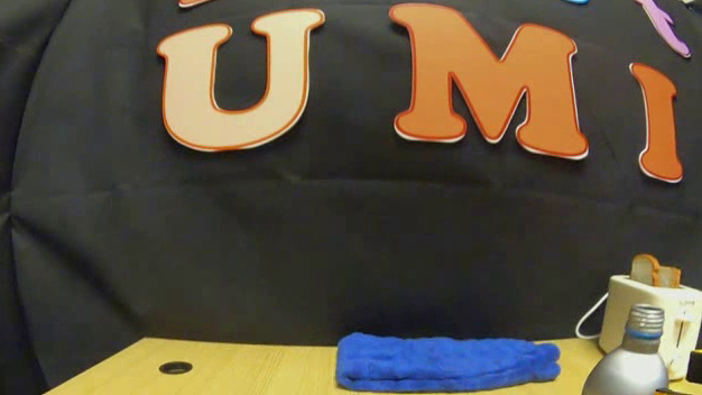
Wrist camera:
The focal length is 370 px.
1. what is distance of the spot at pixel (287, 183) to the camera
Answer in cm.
Close to 61.1 centimetres.
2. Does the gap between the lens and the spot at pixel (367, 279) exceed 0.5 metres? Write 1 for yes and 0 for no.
1
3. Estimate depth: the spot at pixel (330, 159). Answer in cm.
I'd say 61.3 centimetres.
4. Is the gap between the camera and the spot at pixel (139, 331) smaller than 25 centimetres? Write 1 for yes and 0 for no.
0
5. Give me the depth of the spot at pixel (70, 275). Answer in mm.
It's roughly 547 millimetres from the lens.
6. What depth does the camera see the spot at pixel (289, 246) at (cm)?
It's roughly 61.2 centimetres from the lens.
